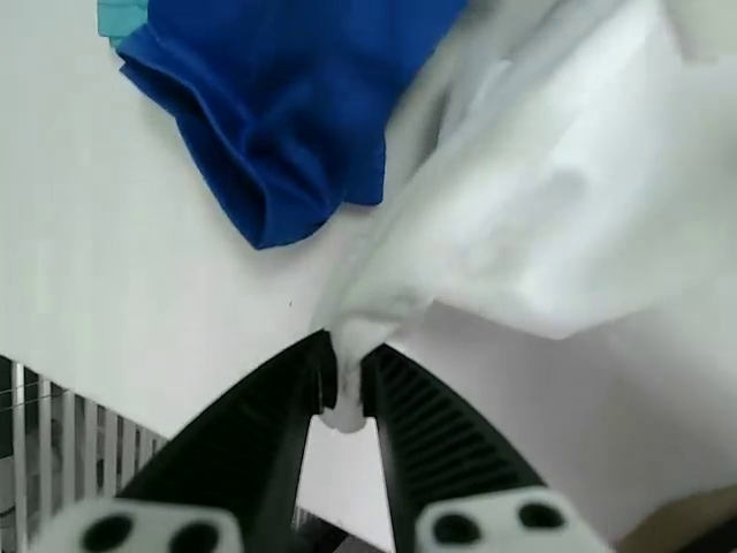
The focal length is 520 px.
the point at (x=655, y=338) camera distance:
16 centimeters
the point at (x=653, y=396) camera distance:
16 centimeters
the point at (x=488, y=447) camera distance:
9 centimeters
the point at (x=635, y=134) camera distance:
14 centimeters
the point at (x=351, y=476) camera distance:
22 centimeters
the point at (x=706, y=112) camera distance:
14 centimeters
